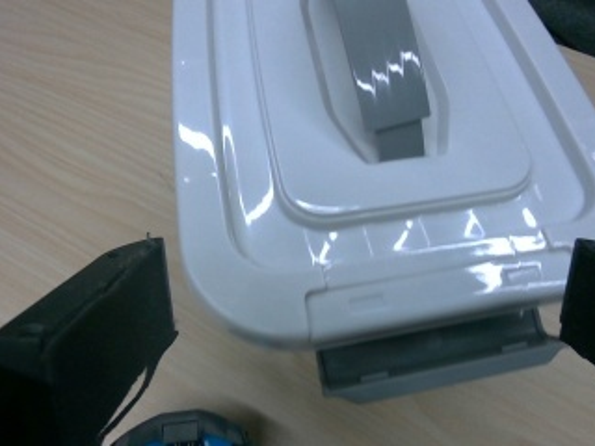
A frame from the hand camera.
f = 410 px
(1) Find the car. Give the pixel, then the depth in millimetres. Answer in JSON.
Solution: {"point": null, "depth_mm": null}
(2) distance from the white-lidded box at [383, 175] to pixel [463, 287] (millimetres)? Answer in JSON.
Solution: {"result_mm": 49}
